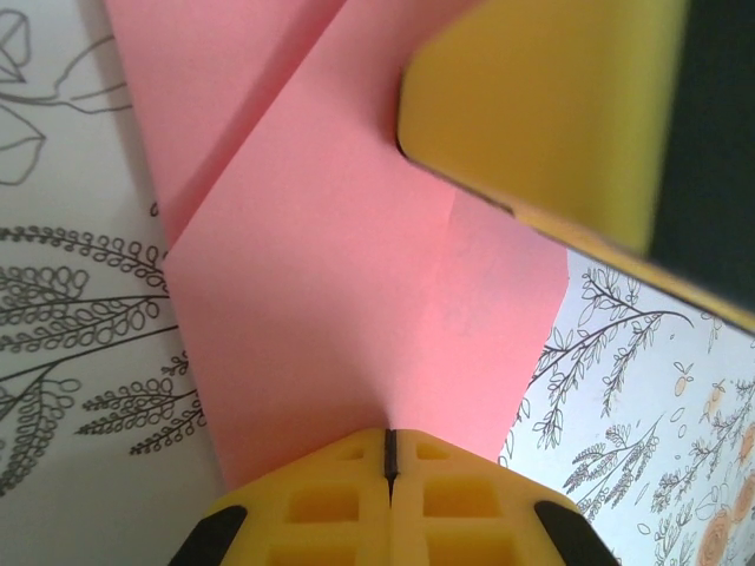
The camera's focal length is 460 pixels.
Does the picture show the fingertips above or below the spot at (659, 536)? above
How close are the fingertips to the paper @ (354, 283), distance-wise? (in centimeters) roughly 3.7 cm
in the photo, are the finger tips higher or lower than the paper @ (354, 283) lower
